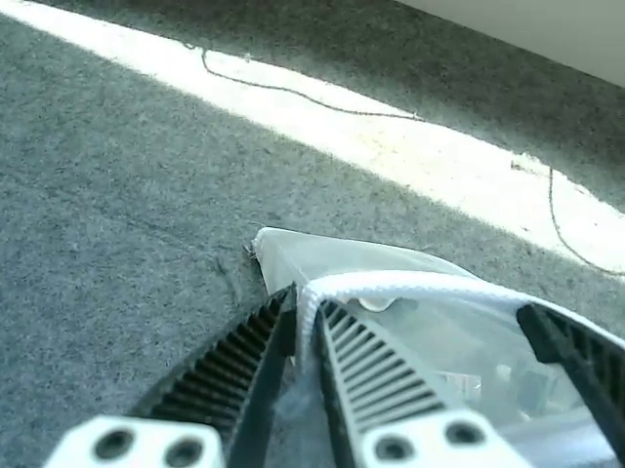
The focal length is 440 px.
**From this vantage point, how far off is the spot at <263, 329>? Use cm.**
Looks like 11.5 cm.

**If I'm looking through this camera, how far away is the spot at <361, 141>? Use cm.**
Depth: 35.6 cm.

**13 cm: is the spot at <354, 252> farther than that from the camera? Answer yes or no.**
Yes

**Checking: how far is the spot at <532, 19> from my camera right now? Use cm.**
Roughly 39.0 cm from the viewpoint.

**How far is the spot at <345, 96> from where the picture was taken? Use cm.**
That's 37.1 cm.

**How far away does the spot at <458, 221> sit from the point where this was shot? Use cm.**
It's about 34.0 cm away.

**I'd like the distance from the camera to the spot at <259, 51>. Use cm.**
Maybe 37.7 cm.

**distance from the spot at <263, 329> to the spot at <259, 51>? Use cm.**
Looks like 31.9 cm.

